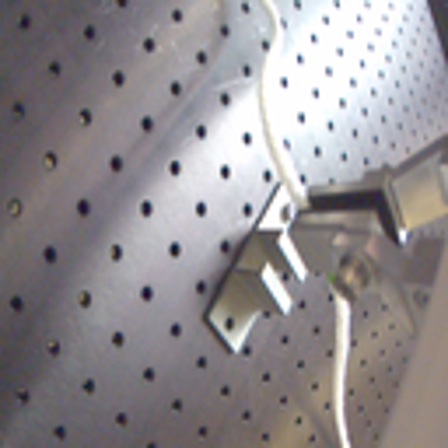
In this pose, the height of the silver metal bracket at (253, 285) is 2.8 cm.
